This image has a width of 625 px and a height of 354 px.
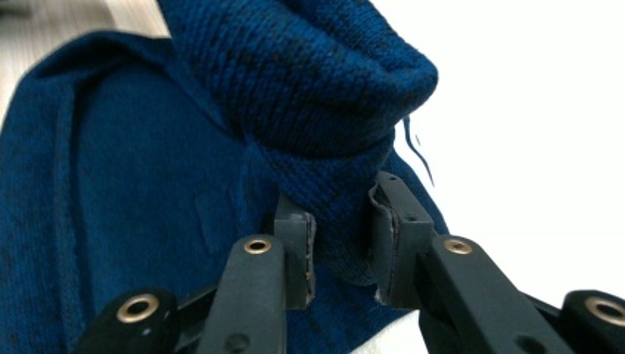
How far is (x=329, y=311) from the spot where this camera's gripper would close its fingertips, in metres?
0.045

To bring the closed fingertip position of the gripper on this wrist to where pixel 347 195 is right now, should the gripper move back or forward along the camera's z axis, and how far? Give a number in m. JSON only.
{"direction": "back", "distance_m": 0.028}

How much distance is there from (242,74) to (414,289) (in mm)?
63

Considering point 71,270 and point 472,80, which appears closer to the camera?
point 71,270

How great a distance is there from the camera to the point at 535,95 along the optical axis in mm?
228

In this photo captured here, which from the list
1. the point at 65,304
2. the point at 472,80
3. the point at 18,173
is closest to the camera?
the point at 65,304

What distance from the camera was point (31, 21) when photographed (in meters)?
0.243

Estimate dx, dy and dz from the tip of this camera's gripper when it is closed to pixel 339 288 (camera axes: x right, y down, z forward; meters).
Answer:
(0.002, 0.038, 0.015)

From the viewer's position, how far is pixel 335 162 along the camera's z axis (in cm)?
7.8

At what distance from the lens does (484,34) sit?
0.868 ft

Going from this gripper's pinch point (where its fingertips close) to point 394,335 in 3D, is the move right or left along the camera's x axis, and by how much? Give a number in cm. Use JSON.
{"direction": "right", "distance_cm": 2.4}

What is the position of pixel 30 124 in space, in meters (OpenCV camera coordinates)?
(-0.155, -0.029, 0.175)

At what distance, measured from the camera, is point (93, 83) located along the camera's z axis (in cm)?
20.1

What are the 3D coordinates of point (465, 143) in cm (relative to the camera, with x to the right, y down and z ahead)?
(9.6, -2.1, 20.0)

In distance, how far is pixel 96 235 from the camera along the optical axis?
5.60 inches

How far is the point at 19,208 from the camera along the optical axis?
0.479ft

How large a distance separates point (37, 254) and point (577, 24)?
41.2 cm

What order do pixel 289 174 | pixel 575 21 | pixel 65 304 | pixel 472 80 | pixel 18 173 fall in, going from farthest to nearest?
1. pixel 575 21
2. pixel 472 80
3. pixel 18 173
4. pixel 65 304
5. pixel 289 174

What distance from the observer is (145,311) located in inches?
2.24

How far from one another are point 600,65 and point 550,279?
0.655 feet

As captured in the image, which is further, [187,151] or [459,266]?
[187,151]

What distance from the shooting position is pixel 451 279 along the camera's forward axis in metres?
0.059

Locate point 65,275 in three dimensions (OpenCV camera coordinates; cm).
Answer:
(-9.5, 3.8, 12.2)

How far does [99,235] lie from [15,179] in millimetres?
61

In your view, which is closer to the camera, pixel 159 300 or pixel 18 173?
pixel 159 300

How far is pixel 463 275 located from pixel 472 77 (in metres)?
0.215

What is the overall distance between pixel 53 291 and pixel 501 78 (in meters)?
0.287
